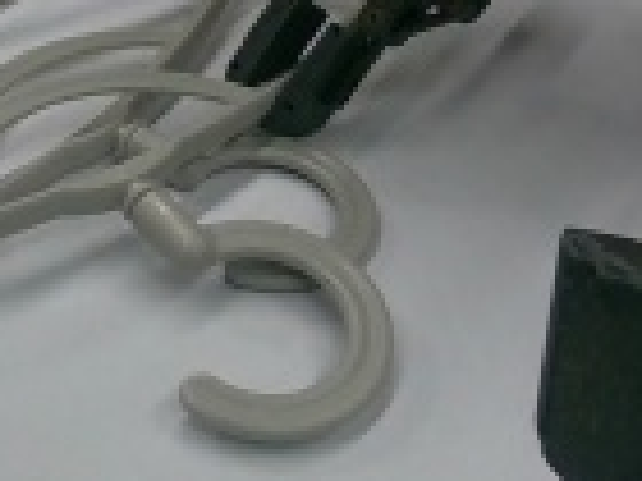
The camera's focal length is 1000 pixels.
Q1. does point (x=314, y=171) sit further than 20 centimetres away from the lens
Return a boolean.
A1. true

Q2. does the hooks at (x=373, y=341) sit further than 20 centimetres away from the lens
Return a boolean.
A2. true

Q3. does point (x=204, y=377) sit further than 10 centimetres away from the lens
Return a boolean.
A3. true

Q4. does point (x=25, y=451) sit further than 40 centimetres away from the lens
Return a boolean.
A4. false

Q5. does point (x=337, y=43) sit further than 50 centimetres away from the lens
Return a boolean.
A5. false

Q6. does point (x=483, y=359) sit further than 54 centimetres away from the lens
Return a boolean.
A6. false

